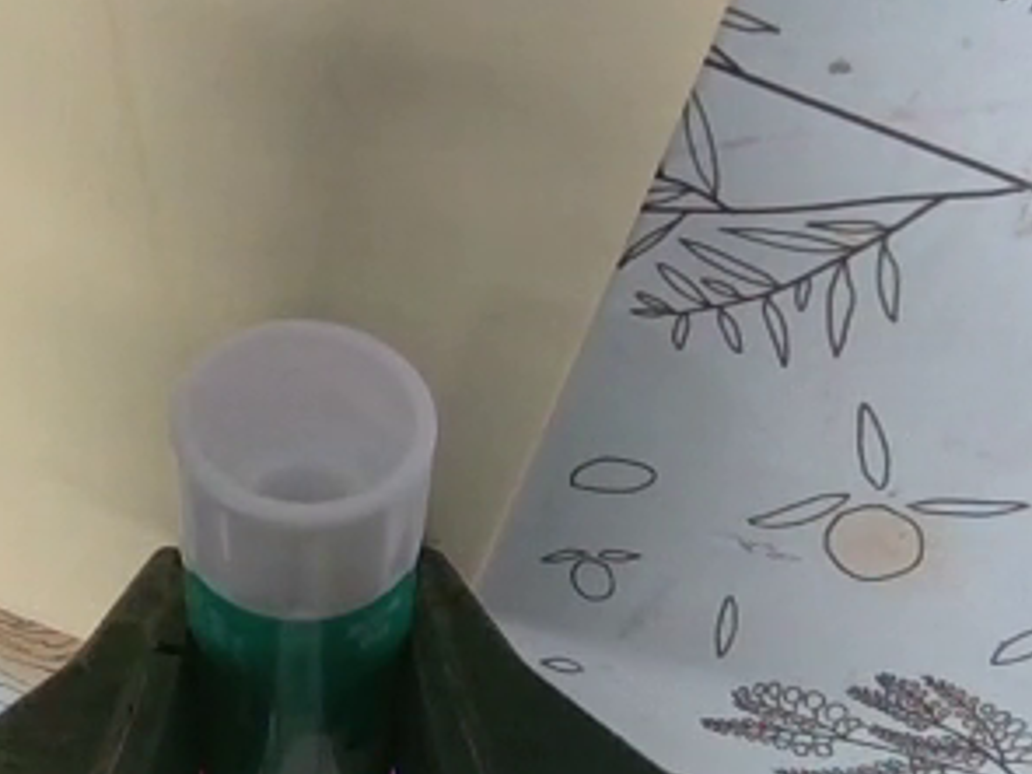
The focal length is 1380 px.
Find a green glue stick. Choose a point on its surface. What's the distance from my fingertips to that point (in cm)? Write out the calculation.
Where the fingertips would meet: pixel (306, 578), depth: about 14.9 cm
Green glue stick: pixel (299, 422), depth: about 10.2 cm
Forward = object depth - fingertip depth = 10.2 - 14.9 = -4.7 cm
Right of the fingertips: about 0.0 cm
Down from the fingertips: about -1.8 cm
Straight-line distance = sqrt(forward^2 + right^2 + down^2) = sqrt((-4.7)^2 + 0.0^2 + (-1.8)^2) = 5.0 cm
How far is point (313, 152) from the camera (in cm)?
12.5
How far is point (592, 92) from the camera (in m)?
0.115
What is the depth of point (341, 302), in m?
0.133
